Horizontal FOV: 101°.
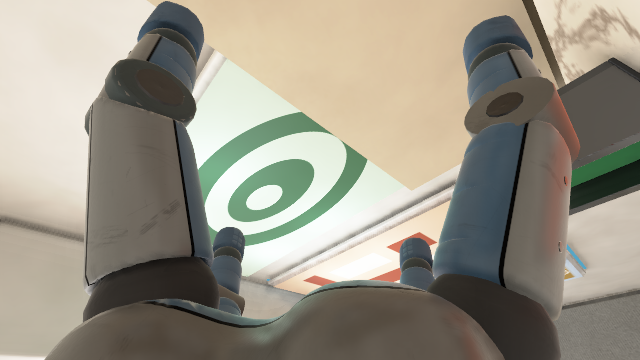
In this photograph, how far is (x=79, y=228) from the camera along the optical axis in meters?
1.318

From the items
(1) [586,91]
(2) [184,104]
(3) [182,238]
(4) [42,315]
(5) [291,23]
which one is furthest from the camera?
(4) [42,315]

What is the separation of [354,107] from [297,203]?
54.9cm

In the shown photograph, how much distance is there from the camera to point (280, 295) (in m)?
2.021

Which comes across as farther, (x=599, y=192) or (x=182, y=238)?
(x=599, y=192)

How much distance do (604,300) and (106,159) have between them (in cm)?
416.1

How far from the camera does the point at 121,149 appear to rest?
5.8cm

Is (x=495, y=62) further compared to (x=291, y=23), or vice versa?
(x=291, y=23)

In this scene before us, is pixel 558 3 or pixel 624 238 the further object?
pixel 624 238

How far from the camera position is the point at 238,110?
77.2 cm

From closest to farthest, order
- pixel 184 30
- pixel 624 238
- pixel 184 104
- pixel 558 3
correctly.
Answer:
pixel 184 104
pixel 184 30
pixel 558 3
pixel 624 238

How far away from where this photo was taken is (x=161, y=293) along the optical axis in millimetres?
46

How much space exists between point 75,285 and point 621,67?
192.5 cm

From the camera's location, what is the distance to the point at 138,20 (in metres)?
0.644

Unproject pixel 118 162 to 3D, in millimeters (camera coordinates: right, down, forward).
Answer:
(-42, -4, 56)

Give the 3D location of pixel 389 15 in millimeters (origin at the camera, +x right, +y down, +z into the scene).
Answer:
(141, -334, 543)

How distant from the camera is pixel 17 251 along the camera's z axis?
119.8 cm

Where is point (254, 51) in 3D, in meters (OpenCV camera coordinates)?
(-0.143, -0.281, 0.585)

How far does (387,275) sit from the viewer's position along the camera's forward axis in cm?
181.3

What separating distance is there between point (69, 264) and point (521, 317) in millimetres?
1807

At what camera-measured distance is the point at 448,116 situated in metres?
0.743

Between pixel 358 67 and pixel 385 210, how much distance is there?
0.846 m

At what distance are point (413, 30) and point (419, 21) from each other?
1.9 cm
